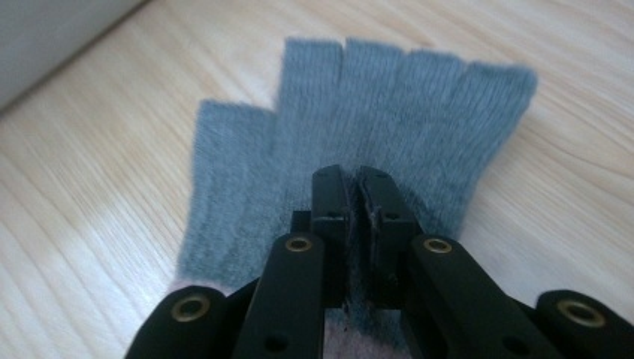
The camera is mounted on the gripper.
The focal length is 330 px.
How far does the spot at (574,253) lie from the point of view of this shot?
A: 210 mm B: 57 mm C: 110 mm D: 403 mm
C: 110 mm
Depth estimate for the spot at (102,265), please.
A: 34 mm B: 118 mm C: 63 mm D: 18 mm
B: 118 mm
How far into the scene is the spot at (450,189), counting from the camera?
A: 105 mm B: 64 mm
A: 105 mm
Measure the straight-line distance from the spot at (102,57) to the spot at (102,265).
A: 54 mm B: 96 mm
B: 96 mm
Quick one: the spot at (102,57) nearer the lens than the spot at (603,269)?
A: Yes B: No
B: No
Please compute the straight-line distance between the spot at (603,269) and the spot at (283,71).
A: 138 mm B: 97 mm
A: 138 mm
Distance, the spot at (450,189) to the spot at (574,253)?
A: 50 mm B: 17 mm C: 10 mm D: 29 mm
A: 50 mm
